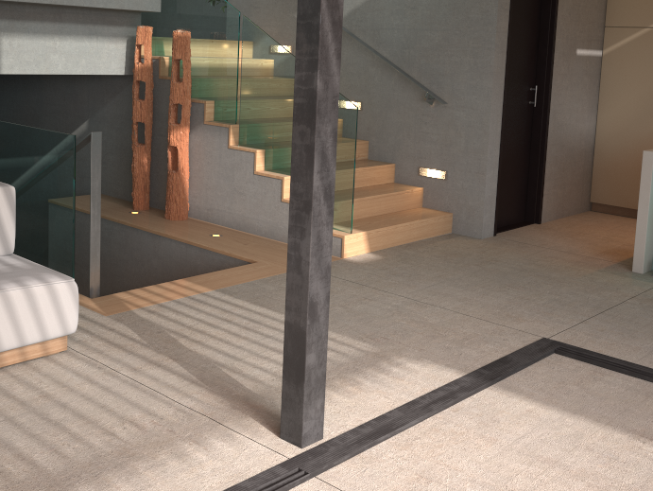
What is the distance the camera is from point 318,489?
3090 mm

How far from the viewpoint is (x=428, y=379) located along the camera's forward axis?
4.05 metres

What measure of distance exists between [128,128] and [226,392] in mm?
4569

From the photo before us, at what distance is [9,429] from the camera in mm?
3376

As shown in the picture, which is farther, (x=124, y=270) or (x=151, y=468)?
(x=124, y=270)

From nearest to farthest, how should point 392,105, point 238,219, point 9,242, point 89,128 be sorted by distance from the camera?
point 9,242, point 238,219, point 392,105, point 89,128

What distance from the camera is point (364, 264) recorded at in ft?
19.9

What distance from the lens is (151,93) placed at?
7.34 metres

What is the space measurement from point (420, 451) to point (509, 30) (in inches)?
173

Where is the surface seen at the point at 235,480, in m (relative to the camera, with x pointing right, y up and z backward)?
(-0.32, -0.83, -3.09)

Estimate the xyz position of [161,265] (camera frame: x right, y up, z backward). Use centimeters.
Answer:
(-133, -15, -680)

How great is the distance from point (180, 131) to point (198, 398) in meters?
3.73

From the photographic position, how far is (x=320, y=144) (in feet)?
10.1

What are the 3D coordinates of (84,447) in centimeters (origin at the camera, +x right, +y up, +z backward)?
(-91, -76, -326)

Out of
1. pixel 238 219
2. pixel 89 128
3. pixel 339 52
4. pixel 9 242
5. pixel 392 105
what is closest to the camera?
pixel 339 52

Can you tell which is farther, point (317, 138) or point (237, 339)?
point (237, 339)

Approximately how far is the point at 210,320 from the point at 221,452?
5.02 ft

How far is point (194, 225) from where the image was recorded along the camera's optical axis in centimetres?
704

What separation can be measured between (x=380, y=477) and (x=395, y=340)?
1422 millimetres

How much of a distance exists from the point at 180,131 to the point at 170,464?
4.28 metres

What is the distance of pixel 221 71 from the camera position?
22.8ft

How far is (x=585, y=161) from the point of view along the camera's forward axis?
8.26 m
